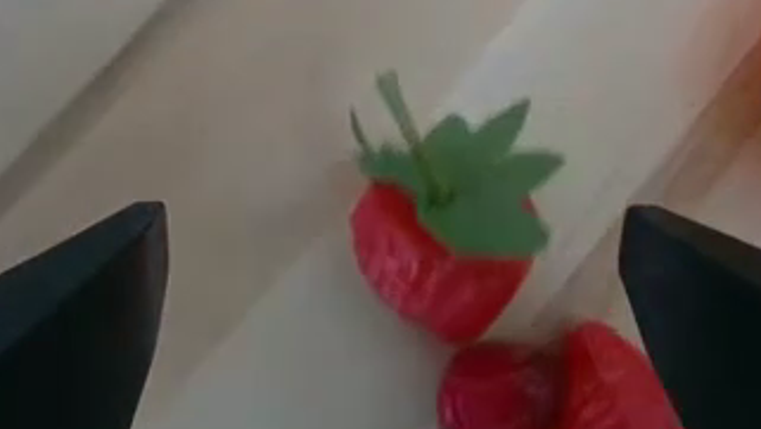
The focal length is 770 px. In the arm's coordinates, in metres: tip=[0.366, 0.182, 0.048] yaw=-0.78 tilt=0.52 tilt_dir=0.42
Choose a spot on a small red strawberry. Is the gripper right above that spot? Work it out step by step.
Small red strawberry: at (446, 238)
Where the gripper would land: (365, 232)
Offset right in the image: about 0.012 m
Offset up in the image: about -0.001 m
Image right, in the arm's axes = (cos(yaw), sin(yaw)) = (cos(-0.78), sin(-0.78)) = (0.711, -0.703)
Image up, in the arm's axes = (-sin(yaw), cos(yaw)) = (0.703, 0.711)
Move = offset right * image right + offset up * image up = 0.012 * (0.711, -0.703) + (-0.001) * (0.703, 0.711) = (0.008, -0.009) m
Target = tip + move = (0.366, 0.182) + (0.008, -0.009) = (0.374, 0.173) m
Distance to move = sqrt(0.008^2 + (-0.009)^2) = 0.012 m
Lined up (within 0.02 m)? 0.012 < 0.02, so yes
